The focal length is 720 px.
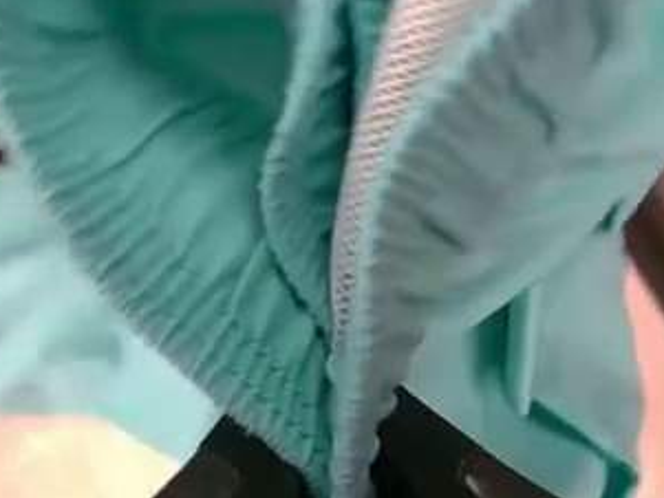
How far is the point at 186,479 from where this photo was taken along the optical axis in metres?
0.07

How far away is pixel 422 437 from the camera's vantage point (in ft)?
0.26

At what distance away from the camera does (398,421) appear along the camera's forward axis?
0.08m

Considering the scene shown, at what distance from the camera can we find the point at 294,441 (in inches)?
2.93

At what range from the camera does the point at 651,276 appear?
261 mm

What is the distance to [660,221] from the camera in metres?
0.26

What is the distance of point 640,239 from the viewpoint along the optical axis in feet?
0.85

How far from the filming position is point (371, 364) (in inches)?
3.19
